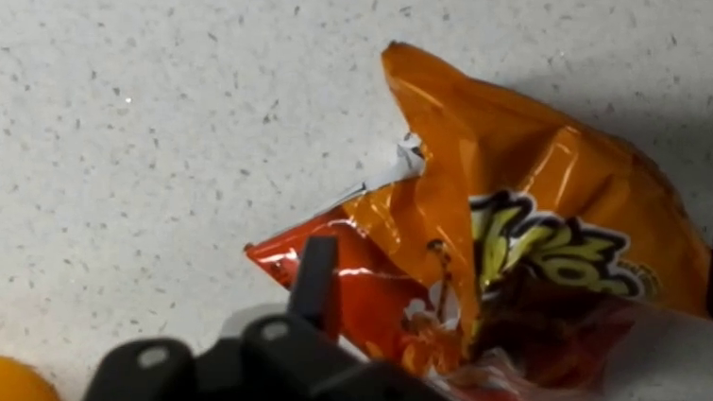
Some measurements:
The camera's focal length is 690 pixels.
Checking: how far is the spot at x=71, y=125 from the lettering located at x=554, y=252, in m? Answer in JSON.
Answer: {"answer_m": 0.169}
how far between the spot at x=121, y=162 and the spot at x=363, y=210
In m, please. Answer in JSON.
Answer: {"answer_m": 0.098}
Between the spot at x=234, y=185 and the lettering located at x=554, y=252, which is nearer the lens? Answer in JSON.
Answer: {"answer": "lettering located at x=554, y=252"}
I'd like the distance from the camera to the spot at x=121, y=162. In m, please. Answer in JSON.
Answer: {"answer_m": 0.241}
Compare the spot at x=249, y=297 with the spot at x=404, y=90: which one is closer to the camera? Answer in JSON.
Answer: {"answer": "spot at x=404, y=90"}
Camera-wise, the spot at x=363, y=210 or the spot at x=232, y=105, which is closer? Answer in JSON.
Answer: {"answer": "spot at x=363, y=210"}
